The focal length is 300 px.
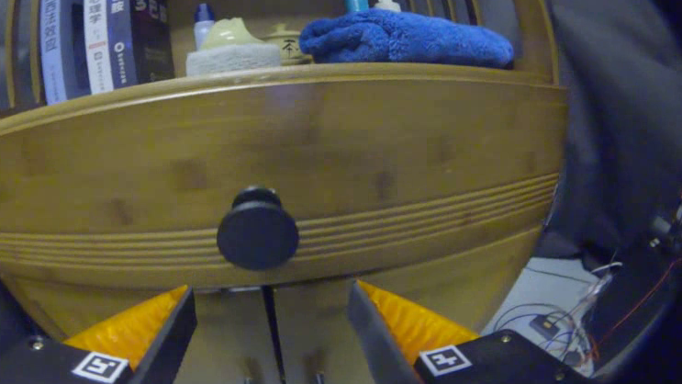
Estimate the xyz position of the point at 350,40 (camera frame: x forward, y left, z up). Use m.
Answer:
(0.208, -0.013, 0.134)

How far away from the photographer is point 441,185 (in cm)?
19.9

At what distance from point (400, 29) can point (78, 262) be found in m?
0.30

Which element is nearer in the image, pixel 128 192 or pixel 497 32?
pixel 128 192

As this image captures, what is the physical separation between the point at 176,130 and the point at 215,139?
0.02 m

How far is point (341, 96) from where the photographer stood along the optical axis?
0.15m

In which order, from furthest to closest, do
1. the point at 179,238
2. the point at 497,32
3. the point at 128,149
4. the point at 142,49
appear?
the point at 142,49
the point at 497,32
the point at 179,238
the point at 128,149

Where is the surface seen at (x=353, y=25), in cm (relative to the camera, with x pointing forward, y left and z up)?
(20.2, -1.8, 14.7)

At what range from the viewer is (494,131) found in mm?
194

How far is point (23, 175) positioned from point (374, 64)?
247 millimetres

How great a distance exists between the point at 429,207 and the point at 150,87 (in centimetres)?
19.6

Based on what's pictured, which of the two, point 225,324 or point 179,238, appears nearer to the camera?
point 179,238

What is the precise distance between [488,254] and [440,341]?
0.614 feet

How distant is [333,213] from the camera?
0.612ft

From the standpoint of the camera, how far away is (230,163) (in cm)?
15.5

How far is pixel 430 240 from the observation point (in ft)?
0.72

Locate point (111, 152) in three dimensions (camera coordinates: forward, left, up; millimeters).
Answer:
(132, 128, 25)

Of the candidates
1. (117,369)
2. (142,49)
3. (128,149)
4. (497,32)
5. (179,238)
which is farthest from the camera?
(142,49)

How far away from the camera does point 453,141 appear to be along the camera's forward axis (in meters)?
0.19

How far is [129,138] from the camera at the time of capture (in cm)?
13.2

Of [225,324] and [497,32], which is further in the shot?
[497,32]

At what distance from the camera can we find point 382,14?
18.2 centimetres

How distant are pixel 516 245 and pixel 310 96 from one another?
25.6 centimetres
